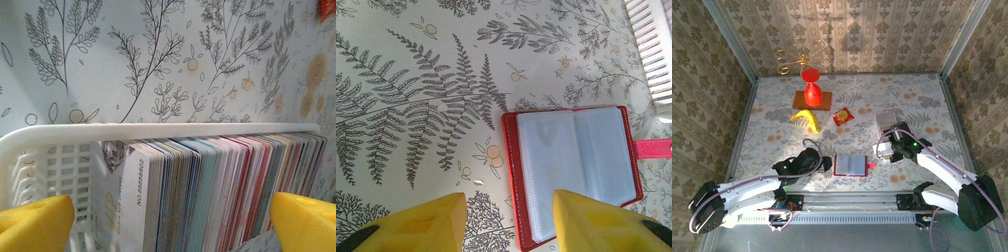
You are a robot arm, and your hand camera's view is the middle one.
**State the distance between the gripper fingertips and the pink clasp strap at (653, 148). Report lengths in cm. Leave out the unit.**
20.4

